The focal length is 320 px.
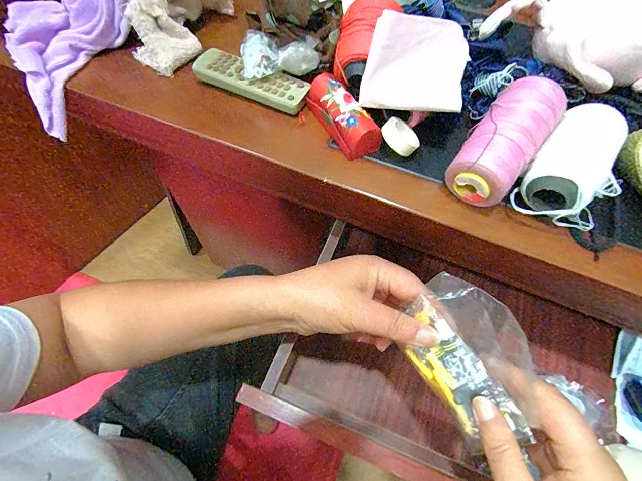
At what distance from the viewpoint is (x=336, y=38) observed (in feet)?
1.013

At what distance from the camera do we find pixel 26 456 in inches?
8.47

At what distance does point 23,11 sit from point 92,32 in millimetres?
106

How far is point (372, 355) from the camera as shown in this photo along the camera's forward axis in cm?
38.7

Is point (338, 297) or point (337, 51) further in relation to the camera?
point (337, 51)

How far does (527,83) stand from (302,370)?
0.362m

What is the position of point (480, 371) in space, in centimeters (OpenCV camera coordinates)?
(11.6, 9.5, 23.3)

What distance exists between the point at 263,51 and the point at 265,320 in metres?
0.252

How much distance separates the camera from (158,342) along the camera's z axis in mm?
283

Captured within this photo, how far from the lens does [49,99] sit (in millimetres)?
339

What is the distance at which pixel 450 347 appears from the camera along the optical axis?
24.0cm

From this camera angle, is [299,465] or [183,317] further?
[299,465]

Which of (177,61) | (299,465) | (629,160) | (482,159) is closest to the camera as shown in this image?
(482,159)

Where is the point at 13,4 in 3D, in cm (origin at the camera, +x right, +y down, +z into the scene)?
(-35.1, -27.0, 36.9)

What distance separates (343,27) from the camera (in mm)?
305

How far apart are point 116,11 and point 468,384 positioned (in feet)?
1.609

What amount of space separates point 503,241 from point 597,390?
0.260m

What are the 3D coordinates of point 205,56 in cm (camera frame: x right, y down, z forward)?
(-12.1, -19.3, 33.6)

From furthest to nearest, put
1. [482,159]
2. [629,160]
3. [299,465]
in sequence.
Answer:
1. [299,465]
2. [629,160]
3. [482,159]

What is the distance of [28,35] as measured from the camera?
0.351 metres

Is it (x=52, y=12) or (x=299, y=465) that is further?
(x=299, y=465)

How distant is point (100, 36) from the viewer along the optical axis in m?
0.352

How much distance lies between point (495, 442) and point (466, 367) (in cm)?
4.7
